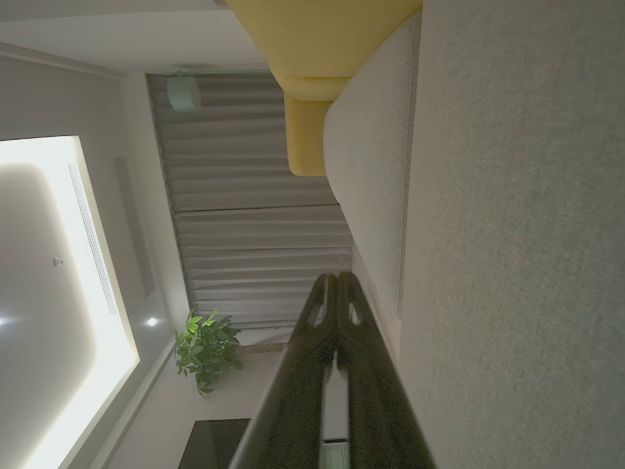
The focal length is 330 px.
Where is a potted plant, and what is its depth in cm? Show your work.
Location: (206, 347)
Edge pixels: (177, 372), (231, 326)
Size in pixels = sqrt((231 - 177)^2 + (372 - 326)^2) = 71 px
Physical size ≈ 72.2 cm
Depth = focal length * physical size / size in pixels = 330 * 72.2 / 71 = 335.6 cm
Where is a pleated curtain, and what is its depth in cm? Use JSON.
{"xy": [252, 209], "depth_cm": 388.9}
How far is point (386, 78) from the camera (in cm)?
57.5
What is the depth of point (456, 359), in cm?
25.1
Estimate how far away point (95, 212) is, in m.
2.722
